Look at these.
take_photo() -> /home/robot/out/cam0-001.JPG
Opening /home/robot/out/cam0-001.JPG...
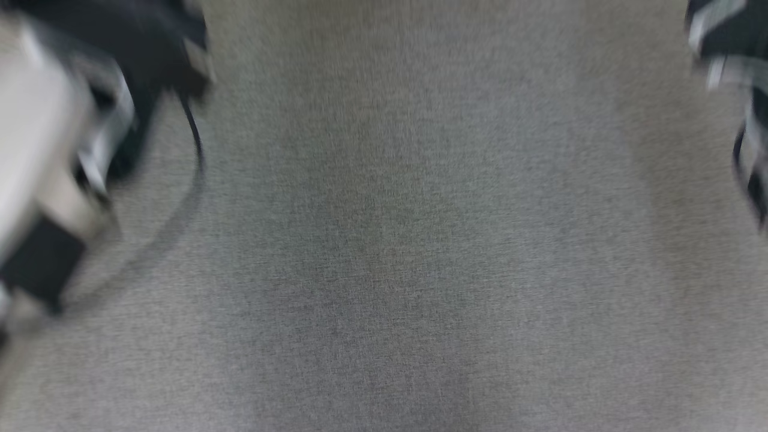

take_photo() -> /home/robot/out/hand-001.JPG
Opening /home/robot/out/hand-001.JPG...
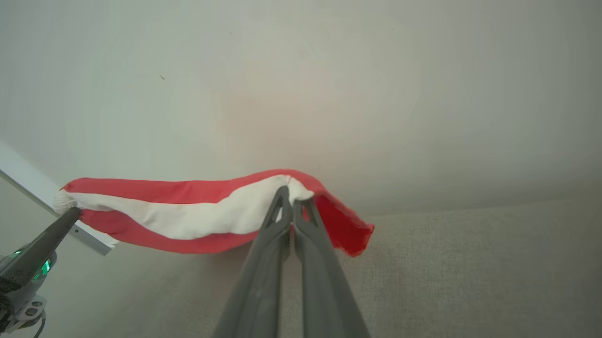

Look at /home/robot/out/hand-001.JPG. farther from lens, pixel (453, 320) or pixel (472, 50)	pixel (472, 50)
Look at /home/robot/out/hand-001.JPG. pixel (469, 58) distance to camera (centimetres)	24
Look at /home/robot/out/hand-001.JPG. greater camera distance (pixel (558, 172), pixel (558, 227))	pixel (558, 172)
